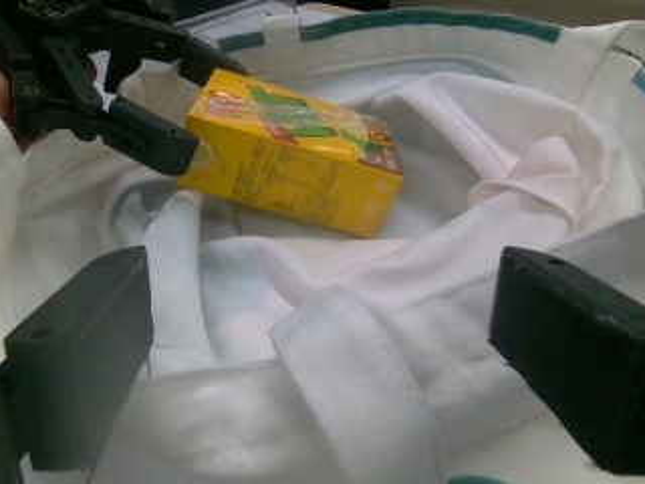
[request] hey which is further back, the spot at pixel (392, 178) or the spot at pixel (7, 287)
[reply] Of the spot at pixel (392, 178) and the spot at pixel (7, 287), the one sitting further away is the spot at pixel (392, 178).
[request] Looking at this photo, what's the depth of the spot at pixel (579, 279)? Roughly is fine.
[reply] The camera is separated from the spot at pixel (579, 279) by 0.08 m.
[request] How much more depth does the spot at pixel (103, 166) have than the spot at pixel (589, 327)? Roughly is fine.
[reply] The spot at pixel (103, 166) sits deeper in the scene than the spot at pixel (589, 327), by 0.16 m.
